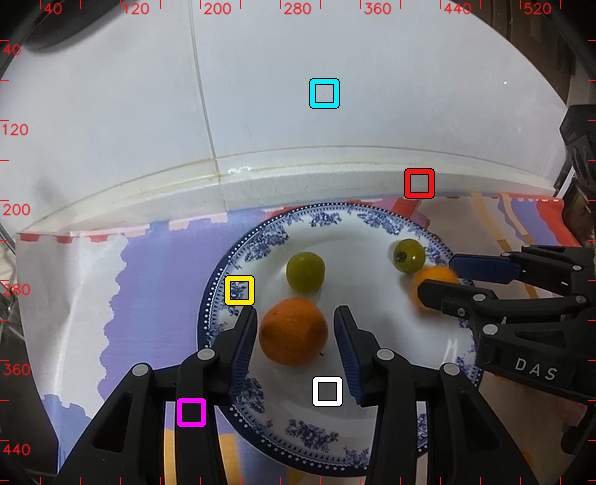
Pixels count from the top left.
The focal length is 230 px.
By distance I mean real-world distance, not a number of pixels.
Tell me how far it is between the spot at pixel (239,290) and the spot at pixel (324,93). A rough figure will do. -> Approximately 7 inches.
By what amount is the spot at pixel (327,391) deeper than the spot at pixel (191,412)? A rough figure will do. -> Approximately 3 inches.
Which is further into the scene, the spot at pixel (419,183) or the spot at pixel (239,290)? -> The spot at pixel (419,183).
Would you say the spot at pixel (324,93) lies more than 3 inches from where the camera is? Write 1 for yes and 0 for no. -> 1
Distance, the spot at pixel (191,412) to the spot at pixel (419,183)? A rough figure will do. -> Approximately 11 inches.
